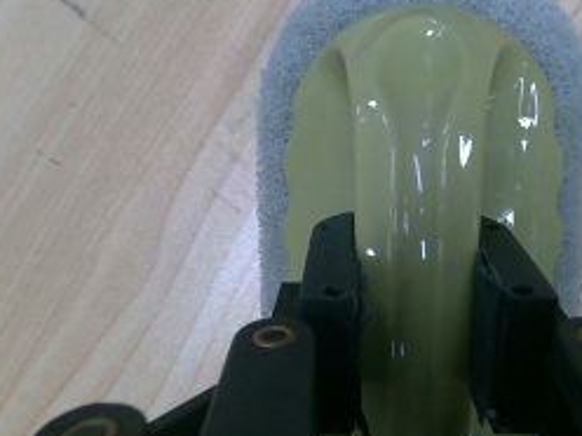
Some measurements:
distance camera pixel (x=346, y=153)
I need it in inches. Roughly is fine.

around 4 in

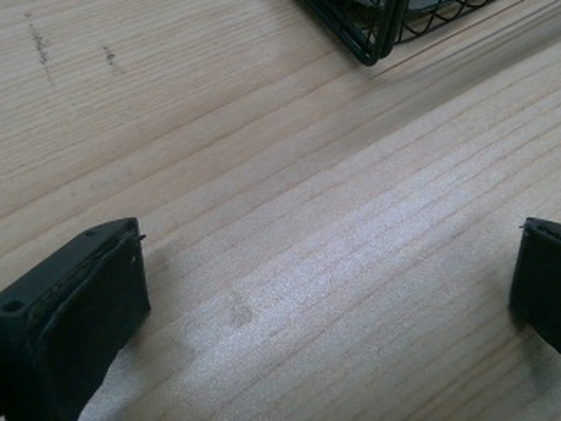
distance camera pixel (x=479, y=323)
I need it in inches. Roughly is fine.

around 4 in

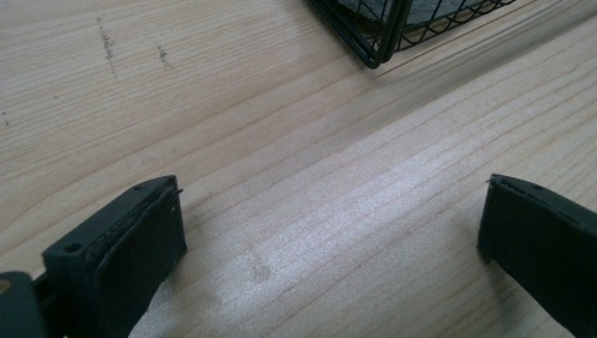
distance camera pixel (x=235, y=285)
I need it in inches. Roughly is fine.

around 4 in

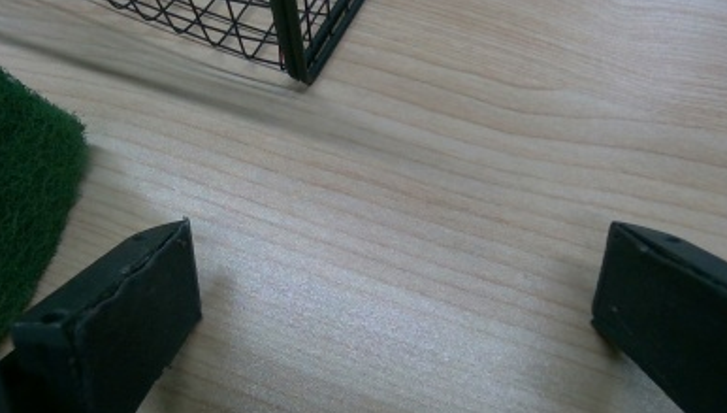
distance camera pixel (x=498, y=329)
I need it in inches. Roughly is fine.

around 4 in

